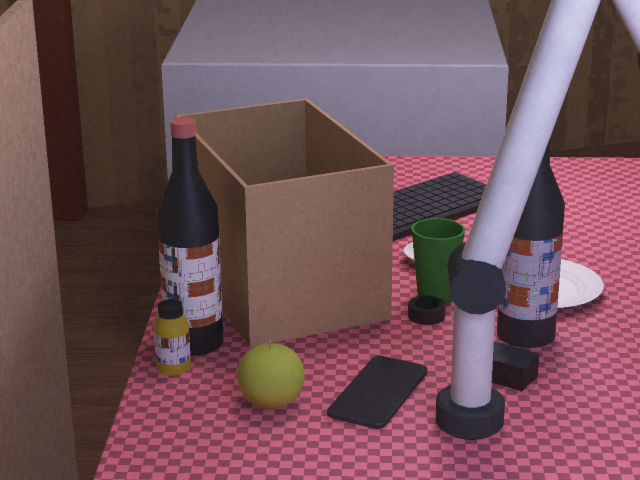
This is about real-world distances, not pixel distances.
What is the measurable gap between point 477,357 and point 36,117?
3.706 feet

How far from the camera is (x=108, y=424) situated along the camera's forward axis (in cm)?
297.5

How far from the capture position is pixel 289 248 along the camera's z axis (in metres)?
1.673

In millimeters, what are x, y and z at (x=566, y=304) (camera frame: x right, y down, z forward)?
(331, 87, 1781)

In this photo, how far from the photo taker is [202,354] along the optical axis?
168.7 cm

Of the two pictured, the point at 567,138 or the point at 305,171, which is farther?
the point at 567,138

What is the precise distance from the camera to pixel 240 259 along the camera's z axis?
1.683 meters

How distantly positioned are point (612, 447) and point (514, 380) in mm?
160

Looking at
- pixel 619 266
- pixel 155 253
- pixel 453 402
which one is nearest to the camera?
pixel 453 402

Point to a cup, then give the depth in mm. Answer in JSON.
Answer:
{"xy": [435, 254], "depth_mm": 1774}

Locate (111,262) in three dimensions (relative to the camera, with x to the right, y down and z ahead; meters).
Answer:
(-0.592, 0.064, 3.768)

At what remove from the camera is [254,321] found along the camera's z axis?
1.694 metres

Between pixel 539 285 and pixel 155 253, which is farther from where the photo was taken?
pixel 155 253

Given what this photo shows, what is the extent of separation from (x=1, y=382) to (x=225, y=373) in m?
0.617

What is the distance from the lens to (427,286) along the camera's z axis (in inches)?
70.99

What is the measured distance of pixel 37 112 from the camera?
232.1cm

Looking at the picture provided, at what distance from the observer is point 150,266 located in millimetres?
3741

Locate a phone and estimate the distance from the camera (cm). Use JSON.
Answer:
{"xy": [377, 392], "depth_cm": 158.2}

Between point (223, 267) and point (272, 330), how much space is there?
0.386ft
